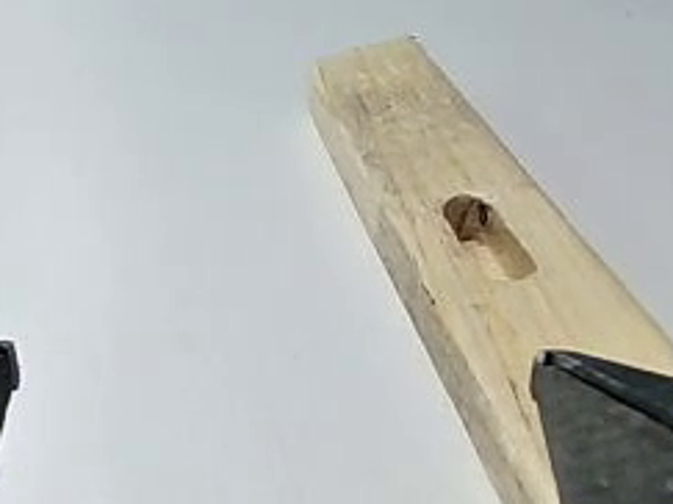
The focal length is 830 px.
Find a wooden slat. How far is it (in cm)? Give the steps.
Pixel: (494, 272)
Opposite edges: (441, 373), (622, 283)
Size in pixels = sqrt((622 - 441)^2 + (373 - 283)^2) = 202 px
Actual size ≈ 4.0 cm
Distance = focal length * actual size / size in pixels = 830 * 4.0 / 202 = 16.4 cm
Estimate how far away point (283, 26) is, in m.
0.322
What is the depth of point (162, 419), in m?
0.170
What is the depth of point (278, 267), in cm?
20.8
